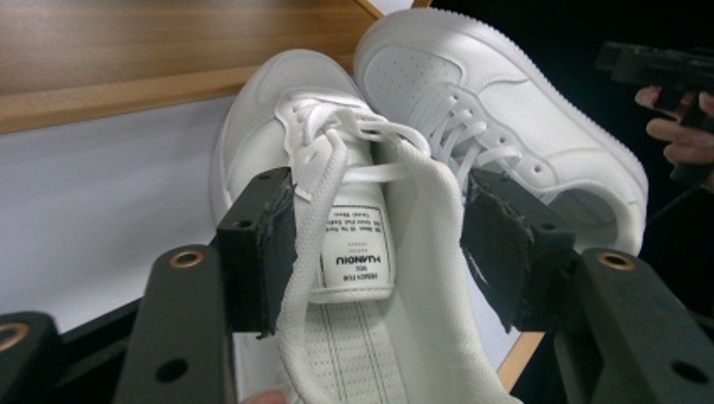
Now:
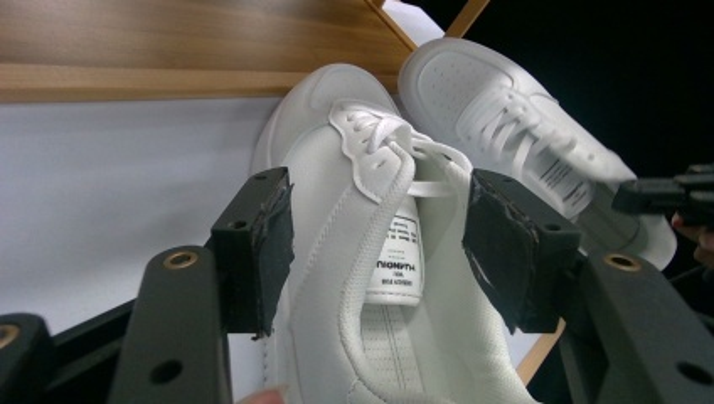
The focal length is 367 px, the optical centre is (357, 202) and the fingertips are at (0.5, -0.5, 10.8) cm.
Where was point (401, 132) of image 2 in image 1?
[344, 117]
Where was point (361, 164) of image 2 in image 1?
[296, 158]
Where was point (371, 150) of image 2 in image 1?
[306, 142]
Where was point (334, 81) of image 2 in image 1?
[284, 70]
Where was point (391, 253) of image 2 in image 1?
[352, 247]
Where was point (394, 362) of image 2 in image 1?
[370, 360]
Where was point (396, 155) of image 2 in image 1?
[330, 144]
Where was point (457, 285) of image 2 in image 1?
[425, 272]
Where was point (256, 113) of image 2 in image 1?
[214, 115]
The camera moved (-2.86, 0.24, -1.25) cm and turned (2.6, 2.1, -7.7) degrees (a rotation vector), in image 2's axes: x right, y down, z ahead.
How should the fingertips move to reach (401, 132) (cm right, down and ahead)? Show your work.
Same point in image 1: (344, 117)
Lens distortion: small
Corrected for the turn = (344, 117) rotated by (-2.6, -2.1, 7.7) degrees = (341, 132)
Parallax in x = 341 − 401 = -60 px
Pixels from centre = 341 − 357 = -16 px
Depth = (focal length × move right − pixels from centre × move ahead) ÷ parallax = (367 × (-2.86) − (-16) × (-1.25)) ÷ (-60) = (-1049.62 − 20) ÷ (-60) = -1069.62 ÷ (-60) = 17.8 cm
Right of the camera = (x − centre x) × depth ÷ focal length = (401 − 357) × 17.8 ÷ 367 = 2.1 cm
Down from the camera = (y − centre y) × depth ÷ focal length = (132 − 202) × 17.8 ÷ 367 = -3.4 cm
From the fingertips = (right, down, depth) − fingertips = (2.1, -3.4, 17.8) − (0.5, -0.5, 10.8) = (1.6, -2.9, 7.0) cm
Between the fingers? no
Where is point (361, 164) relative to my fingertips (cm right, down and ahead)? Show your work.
Same point in image 1: (296, 158)
Lens distortion: small
Corrected for the turn = (296, 158) rotated by (-2.6, -2.1, 7.7) degrees = (288, 166)
Parallax in x = 288 − 361 = -73 px
Pixels from centre = 288 − 357 = -69 px
Depth = (focal length × move right − pixels from centre × move ahead) ÷ parallax = (367 × (-2.86) − (-69) × (-1.25)) ÷ (-73) = (-1049.62 − 86.25) ÷ (-73) = -1135.87 ÷ (-73) = 15.6 cm
Right of the camera = (x − centre x) × depth ÷ focal length = (361 − 357) × 15.6 ÷ 367 = 0.2 cm
Down from the camera = (y − centre y) × depth ÷ focal length = (164 − 202) × 15.6 ÷ 367 = -1.6 cm
From the fingertips = (right, down, depth) − fingertips = (0.2, -1.6, 15.6) − (0.5, -0.5, 10.8) = (-0.3, -1.1, 4.8) cm
Between the fingers? no
